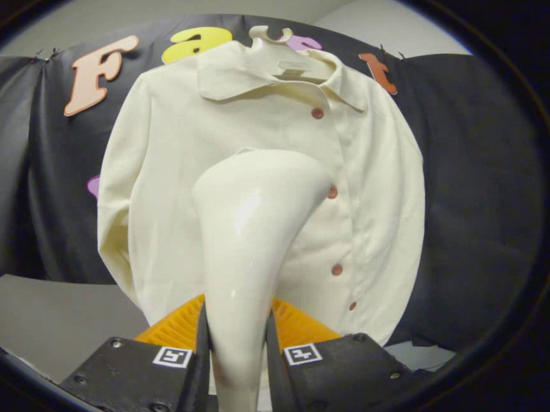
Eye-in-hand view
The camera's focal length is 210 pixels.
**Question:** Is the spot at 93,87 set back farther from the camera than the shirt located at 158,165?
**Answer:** yes

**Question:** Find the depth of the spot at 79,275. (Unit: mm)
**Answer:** ~407 millimeters

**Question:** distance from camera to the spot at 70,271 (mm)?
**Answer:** ~388 millimeters

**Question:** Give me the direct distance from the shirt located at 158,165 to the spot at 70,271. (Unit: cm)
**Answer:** ~64.8 centimeters

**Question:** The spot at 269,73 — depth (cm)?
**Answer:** ~19.9 centimeters

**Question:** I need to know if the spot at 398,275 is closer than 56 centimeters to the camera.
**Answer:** yes

